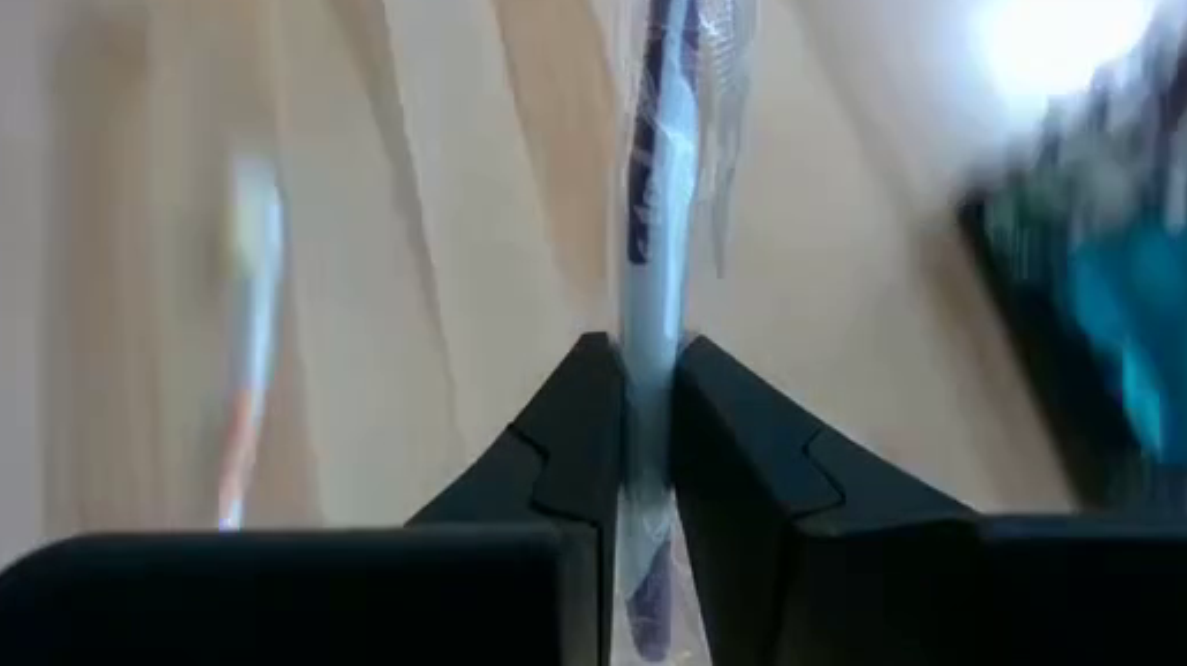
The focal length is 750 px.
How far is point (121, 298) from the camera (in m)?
0.239
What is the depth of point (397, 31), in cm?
29.6
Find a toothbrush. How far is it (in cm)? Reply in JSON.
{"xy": [256, 217], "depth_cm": 25.6}
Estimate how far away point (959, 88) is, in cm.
32.4
